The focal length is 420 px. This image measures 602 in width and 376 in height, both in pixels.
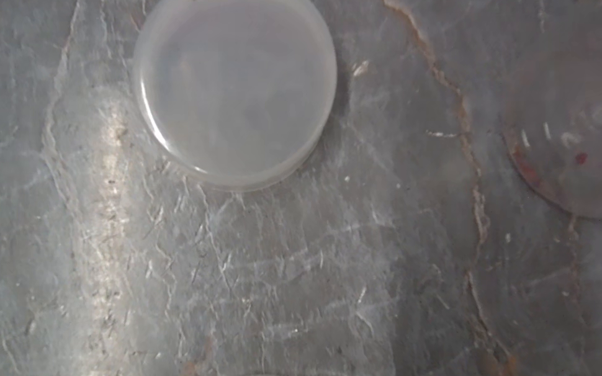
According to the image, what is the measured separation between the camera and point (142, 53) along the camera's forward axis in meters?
0.116

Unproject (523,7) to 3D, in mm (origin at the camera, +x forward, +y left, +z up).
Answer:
(141, -66, 49)

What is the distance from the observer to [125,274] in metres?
0.113

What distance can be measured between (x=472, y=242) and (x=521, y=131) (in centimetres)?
3.4

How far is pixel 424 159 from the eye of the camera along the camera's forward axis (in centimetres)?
12.9

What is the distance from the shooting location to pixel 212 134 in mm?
115

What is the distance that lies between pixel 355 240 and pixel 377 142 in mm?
28

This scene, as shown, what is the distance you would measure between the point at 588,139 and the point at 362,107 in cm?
6.7

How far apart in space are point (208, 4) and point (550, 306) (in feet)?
0.409

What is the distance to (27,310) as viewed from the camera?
4.29 inches

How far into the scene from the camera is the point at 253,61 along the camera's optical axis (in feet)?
0.391

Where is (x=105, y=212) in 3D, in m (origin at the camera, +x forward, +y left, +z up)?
(0.116, 0.057, -0.007)

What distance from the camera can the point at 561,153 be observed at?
0.132 metres

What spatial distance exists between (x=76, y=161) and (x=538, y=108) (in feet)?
0.451

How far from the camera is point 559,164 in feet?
0.431

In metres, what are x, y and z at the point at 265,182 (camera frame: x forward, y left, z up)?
(0.116, 0.010, 0.001)

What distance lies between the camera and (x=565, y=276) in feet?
0.413

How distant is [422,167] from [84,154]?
0.328 ft
